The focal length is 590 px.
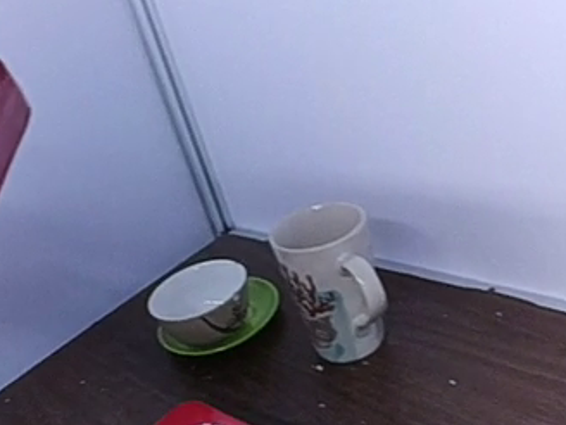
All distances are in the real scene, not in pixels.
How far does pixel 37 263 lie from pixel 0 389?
19.3cm

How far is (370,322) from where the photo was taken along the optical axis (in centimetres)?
50.6

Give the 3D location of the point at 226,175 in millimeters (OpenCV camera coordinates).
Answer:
(-88, -58, 917)

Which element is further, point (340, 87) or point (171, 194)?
point (171, 194)

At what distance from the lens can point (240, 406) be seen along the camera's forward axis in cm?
55.0

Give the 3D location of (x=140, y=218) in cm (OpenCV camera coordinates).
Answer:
(-22.1, 0.8, 89.2)

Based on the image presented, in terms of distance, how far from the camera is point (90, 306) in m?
0.845

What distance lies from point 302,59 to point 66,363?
487 mm

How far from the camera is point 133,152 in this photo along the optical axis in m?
0.873

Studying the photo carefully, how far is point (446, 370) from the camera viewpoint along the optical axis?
516mm

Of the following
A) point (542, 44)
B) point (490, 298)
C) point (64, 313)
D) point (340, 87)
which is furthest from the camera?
point (64, 313)

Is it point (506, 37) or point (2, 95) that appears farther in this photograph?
point (506, 37)

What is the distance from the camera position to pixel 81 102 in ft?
2.631

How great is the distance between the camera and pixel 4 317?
29.42 inches

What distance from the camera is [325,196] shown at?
0.776m

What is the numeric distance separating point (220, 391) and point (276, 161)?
13.69 inches

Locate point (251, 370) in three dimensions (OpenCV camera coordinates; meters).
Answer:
(-0.033, 0.165, 0.598)

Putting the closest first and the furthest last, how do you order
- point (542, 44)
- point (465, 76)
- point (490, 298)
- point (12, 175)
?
point (542, 44) < point (465, 76) < point (490, 298) < point (12, 175)

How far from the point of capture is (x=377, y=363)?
0.555 metres

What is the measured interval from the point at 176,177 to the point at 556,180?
1.956 feet

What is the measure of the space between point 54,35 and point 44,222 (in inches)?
10.42

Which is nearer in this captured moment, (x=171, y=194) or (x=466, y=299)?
(x=466, y=299)
